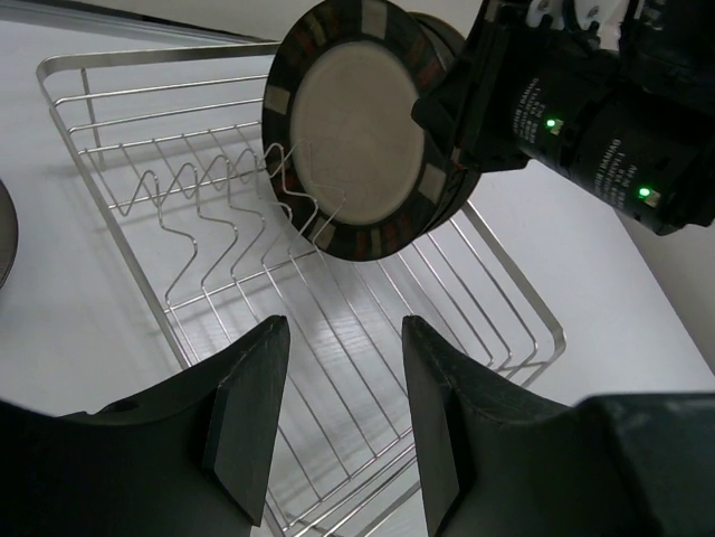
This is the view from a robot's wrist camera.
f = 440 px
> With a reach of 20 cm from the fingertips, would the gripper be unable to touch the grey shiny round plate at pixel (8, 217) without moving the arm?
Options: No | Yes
Yes
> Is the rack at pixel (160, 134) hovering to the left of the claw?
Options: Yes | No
Yes
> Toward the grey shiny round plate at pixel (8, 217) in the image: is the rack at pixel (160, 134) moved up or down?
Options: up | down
down
